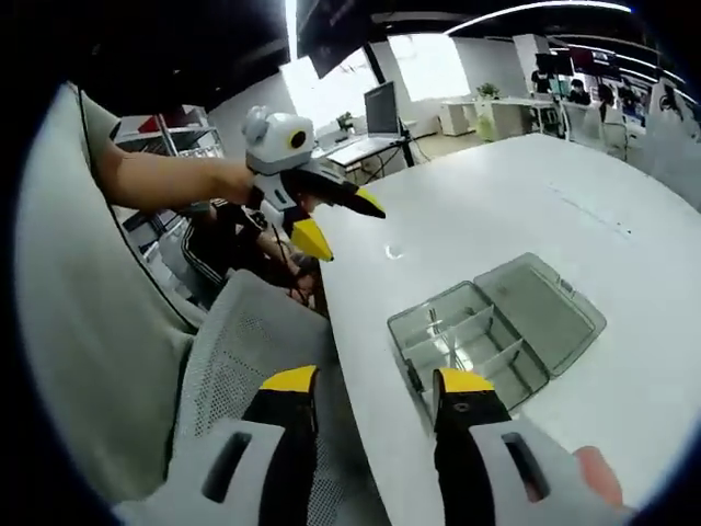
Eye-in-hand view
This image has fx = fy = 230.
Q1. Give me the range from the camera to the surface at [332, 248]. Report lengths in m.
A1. The camera is 0.54 meters from the surface at [332, 248].

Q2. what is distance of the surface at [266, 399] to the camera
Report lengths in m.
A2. The camera is 0.07 meters from the surface at [266, 399].

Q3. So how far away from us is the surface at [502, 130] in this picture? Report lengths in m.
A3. 3.05 meters or so.

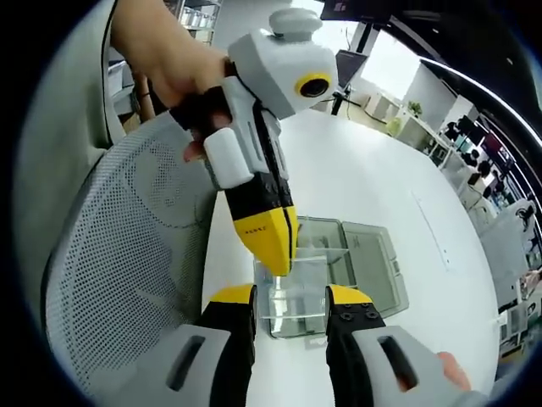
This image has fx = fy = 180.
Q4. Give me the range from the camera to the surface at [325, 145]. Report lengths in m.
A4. The camera is 0.51 meters from the surface at [325, 145].

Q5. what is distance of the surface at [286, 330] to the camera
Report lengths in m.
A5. The camera is 0.16 meters from the surface at [286, 330].

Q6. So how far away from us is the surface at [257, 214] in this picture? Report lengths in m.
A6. 0.10 meters or so.

